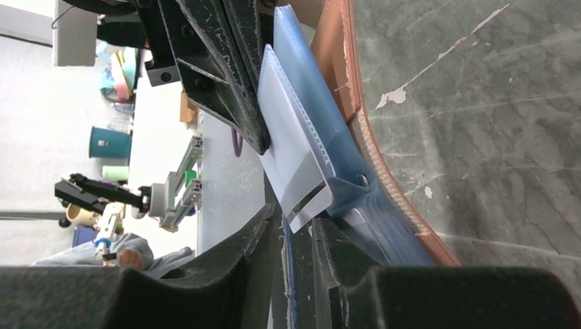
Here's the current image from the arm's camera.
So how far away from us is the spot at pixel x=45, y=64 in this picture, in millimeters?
Somewhere near 2826 mm.

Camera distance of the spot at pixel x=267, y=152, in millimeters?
That's 160 mm.

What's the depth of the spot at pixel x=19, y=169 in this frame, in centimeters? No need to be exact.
Approximately 252 cm.

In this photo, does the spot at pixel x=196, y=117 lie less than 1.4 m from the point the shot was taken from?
no

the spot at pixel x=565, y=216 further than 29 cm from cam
no

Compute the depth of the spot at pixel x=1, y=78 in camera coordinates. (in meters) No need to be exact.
It's roughly 2.67 m from the lens.

